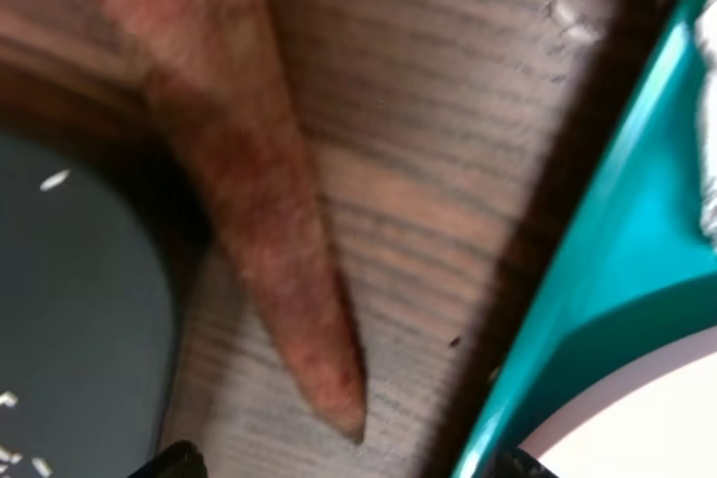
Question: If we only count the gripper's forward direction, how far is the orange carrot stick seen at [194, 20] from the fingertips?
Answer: Looks like 2.4 cm.

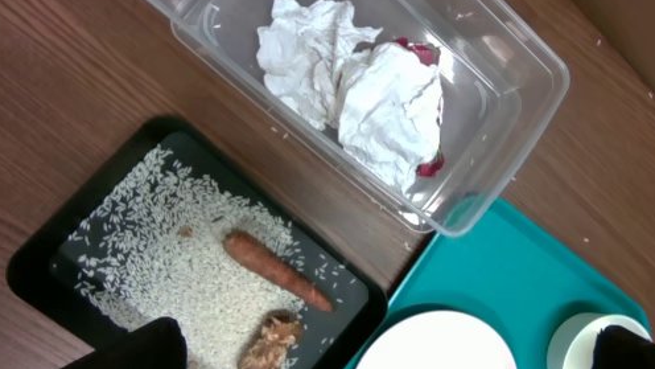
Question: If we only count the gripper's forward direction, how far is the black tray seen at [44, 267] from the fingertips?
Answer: Looks like 22.6 cm.

